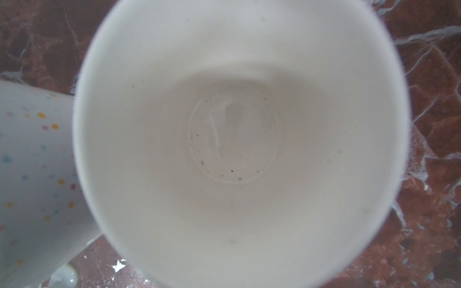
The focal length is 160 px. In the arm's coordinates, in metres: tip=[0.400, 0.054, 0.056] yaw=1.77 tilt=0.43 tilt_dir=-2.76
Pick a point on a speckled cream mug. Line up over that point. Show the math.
Speckled cream mug: pixel (48, 227)
Spot straight below the gripper: (227, 204)
Error right in the image ≈ -0.056 m
Error up in the image ≈ 0.026 m, ignoring height (the point only appears below the landing spot because of the viewpoint)
Image right, in the arm's axes = (cos(yaw), sin(yaw)) = (cos(1.77), sin(1.77)) = (-0.198, 0.980)
Image up, in the arm's axes = (-sin(yaw), cos(yaw)) = (-0.980, -0.198)
Move = error right × image right + error up × image up = -0.056 × (-0.198, 0.980) + 0.026 × (-0.980, -0.198) = (-0.014, -0.060) m
Goal = tip + move = (0.400, 0.054) + (-0.014, -0.060) = (0.386, -0.006) m
Length of the move = √((-0.014)² + (-0.060)²) = 0.062 m
Already lined up (within 0.02 m)? 0.062 ≥ 0.02, so no
